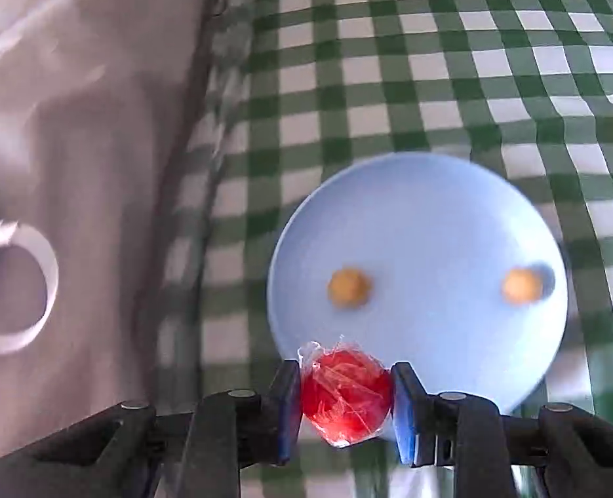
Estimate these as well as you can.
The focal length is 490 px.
1. Give me the depth of the spot at 255,19.
0.469 m
2. What distance separates the spot at 301,26 from the camera?
0.455 m
3. What's the camera depth reading for the spot at 43,337?
0.221 m
4. Estimate, in the real 3D scene, the distance from the spot at 514,217 to the spot at 301,26.
0.284 m
5. In the actual world, the spot at 255,19 is how far from the spot at 17,81?
0.280 m
6. What distance separates the spot at 514,217 from the camera?
0.323 m
